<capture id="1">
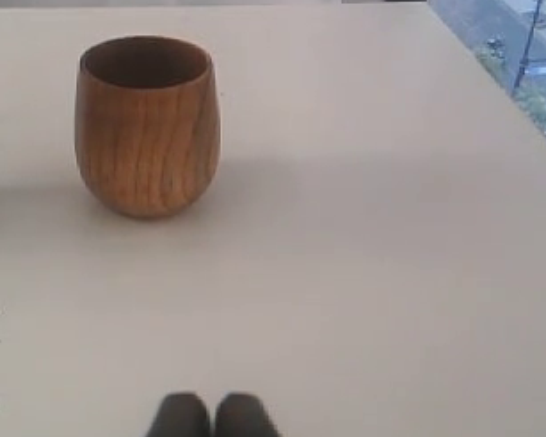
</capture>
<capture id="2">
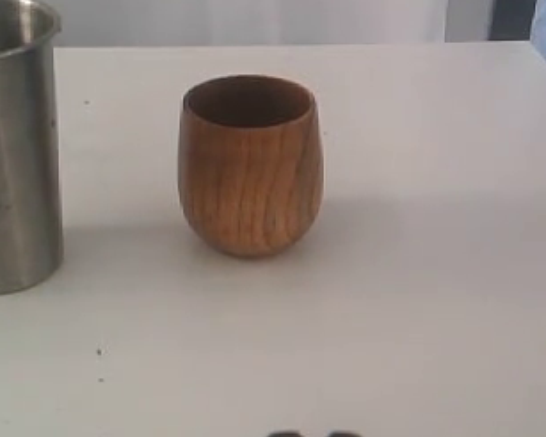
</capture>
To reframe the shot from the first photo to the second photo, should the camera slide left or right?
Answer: left
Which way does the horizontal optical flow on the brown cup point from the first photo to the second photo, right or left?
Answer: right
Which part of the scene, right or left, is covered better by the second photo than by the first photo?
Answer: left
